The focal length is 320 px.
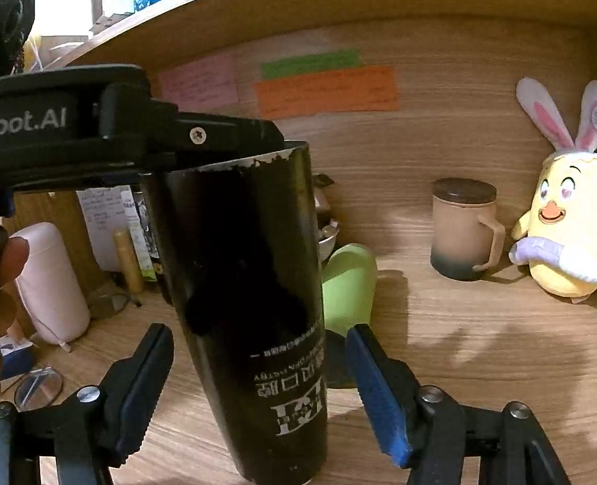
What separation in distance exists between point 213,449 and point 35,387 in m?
0.23

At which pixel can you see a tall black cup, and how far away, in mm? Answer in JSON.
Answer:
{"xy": [254, 321], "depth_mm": 106}

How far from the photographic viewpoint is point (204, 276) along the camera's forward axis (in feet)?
0.33

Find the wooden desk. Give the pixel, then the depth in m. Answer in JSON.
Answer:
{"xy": [498, 373], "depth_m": 0.238}

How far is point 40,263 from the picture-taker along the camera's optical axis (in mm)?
288

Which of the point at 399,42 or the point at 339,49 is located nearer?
the point at 399,42

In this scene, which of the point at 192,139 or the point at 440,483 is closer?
the point at 440,483

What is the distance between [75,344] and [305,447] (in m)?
0.35

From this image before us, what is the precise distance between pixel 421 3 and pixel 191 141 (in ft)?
1.17

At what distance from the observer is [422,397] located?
7.8cm

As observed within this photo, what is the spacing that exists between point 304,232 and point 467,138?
39.7 cm

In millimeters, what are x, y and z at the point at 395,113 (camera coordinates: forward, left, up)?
(412, -139, 178)

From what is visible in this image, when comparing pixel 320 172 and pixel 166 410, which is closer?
pixel 166 410

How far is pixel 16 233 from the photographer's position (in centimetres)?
28.6

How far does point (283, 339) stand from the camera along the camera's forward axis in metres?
0.11

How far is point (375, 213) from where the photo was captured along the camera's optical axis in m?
0.48

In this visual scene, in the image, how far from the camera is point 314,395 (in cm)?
13.5

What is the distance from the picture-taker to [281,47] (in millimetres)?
413

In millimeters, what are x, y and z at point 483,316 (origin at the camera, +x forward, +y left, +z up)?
(317, -213, -81)
